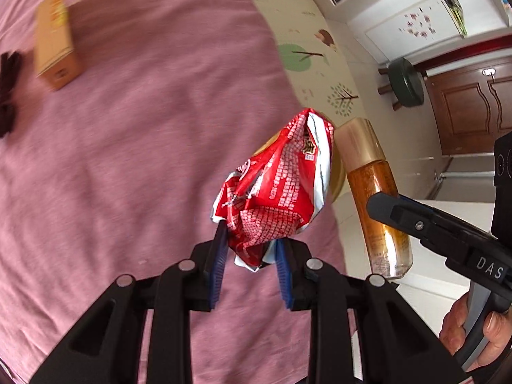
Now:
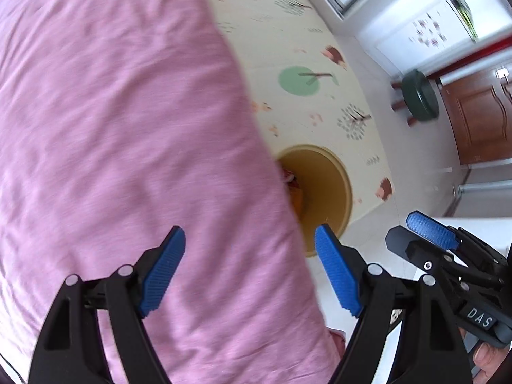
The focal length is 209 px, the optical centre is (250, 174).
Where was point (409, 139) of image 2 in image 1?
[394, 122]
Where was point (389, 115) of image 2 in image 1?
[375, 98]
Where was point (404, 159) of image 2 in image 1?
[388, 140]
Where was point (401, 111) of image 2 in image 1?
[386, 96]
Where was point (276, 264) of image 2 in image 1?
hidden
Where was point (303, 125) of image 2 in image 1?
hidden
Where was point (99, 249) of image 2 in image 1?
[125, 160]
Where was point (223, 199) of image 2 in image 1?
[262, 113]
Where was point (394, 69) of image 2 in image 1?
[382, 56]
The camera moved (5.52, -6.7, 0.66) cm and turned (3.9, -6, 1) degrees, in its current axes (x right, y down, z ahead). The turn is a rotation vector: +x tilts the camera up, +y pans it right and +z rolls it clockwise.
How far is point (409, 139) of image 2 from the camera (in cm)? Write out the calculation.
Same point in image 1: (394, 122)
Lens distortion: too large to triangulate
Depth by eye ≈ 105.2 cm
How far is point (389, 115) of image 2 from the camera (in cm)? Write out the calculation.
Same point in image 1: (375, 98)
Lens distortion: too large to triangulate
Depth by eye ≈ 100.2 cm
